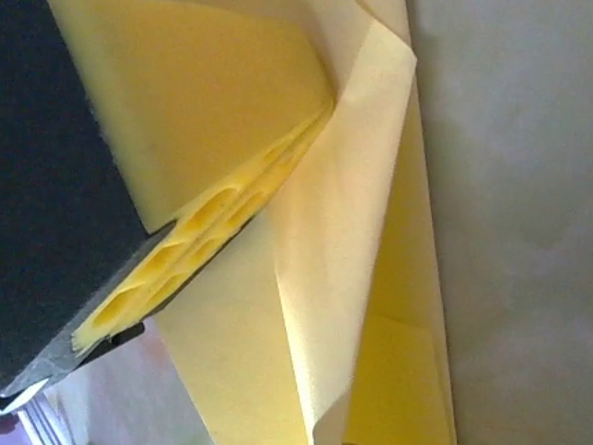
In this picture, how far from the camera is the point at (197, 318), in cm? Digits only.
14.8
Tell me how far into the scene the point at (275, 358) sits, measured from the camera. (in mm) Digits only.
125
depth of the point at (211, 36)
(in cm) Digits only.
8.1
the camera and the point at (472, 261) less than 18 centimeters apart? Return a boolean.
true
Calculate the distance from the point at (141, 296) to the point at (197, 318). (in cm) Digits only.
5.3
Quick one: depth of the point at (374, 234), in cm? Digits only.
8.9
